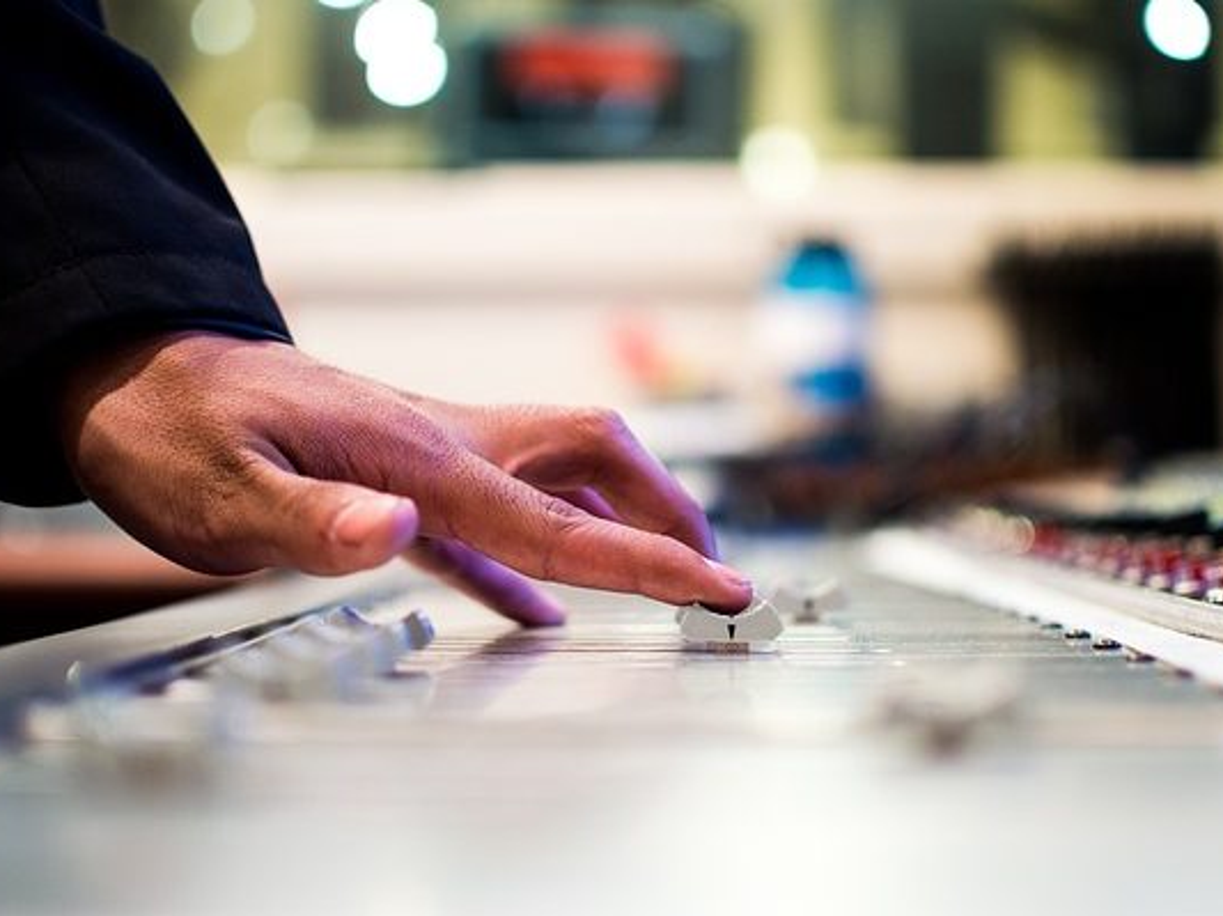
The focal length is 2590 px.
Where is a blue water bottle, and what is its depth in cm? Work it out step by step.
Location: (815, 343)
Endpoints: (811, 437), (820, 239)
Apparent span = √((820 − 811)² + (437 − 239)²) = 198 px
Real span ≈ 20.0 cm
Distance from the camera = focal length × real span ÷ apparent span = 2590 × 20.0 ÷ 198 = 261.6 cm
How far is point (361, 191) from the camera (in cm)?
285.0
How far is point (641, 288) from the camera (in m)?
2.83
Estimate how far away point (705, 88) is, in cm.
310.9
